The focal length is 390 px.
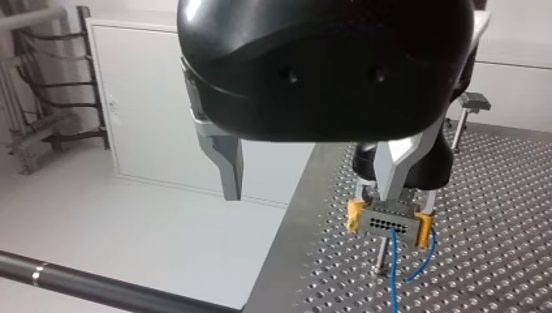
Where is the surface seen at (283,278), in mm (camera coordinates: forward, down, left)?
(447, 124, -3)

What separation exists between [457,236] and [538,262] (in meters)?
0.095

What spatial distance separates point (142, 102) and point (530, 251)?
1463 millimetres

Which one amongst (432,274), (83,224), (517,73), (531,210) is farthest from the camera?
(83,224)

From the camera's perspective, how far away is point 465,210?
57.7 cm

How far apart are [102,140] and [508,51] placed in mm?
1870

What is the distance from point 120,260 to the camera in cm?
139.8

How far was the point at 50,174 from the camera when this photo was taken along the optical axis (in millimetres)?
1854

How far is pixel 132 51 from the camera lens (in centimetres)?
150.9

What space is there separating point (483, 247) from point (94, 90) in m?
1.869

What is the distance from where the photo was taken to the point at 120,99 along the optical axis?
64.49 inches

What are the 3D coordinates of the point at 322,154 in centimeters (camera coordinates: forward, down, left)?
(70.8, -2.6, -7.5)

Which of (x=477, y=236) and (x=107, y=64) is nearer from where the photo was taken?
(x=477, y=236)

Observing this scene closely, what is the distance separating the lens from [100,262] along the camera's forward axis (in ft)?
4.548

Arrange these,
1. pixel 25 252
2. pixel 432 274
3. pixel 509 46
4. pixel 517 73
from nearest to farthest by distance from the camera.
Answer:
pixel 432 274, pixel 517 73, pixel 509 46, pixel 25 252

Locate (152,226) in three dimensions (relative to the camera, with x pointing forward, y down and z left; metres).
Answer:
(1.560, 0.226, 0.502)

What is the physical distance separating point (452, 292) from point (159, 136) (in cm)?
144.5

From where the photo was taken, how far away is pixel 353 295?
0.429 metres

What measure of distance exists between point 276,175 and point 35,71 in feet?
4.073

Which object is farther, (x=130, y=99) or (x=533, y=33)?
(x=130, y=99)

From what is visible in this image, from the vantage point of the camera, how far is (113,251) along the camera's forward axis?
56.63 inches

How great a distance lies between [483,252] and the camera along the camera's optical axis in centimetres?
49.9

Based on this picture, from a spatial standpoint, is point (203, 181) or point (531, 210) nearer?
point (531, 210)
